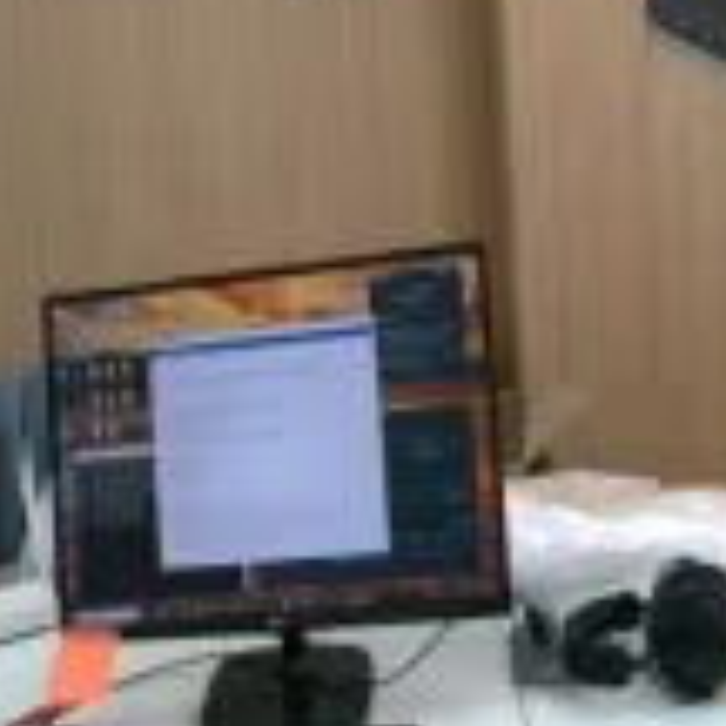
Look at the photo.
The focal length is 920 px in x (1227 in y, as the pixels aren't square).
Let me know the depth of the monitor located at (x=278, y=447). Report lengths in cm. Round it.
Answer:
107 cm
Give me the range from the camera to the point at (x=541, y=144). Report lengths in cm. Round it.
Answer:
246 cm
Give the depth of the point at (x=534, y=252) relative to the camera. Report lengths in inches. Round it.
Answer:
98 in
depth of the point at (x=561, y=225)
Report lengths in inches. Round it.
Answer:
98 in
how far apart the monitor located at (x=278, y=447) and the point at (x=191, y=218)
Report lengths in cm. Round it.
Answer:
169 cm
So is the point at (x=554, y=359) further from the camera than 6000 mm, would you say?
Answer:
No
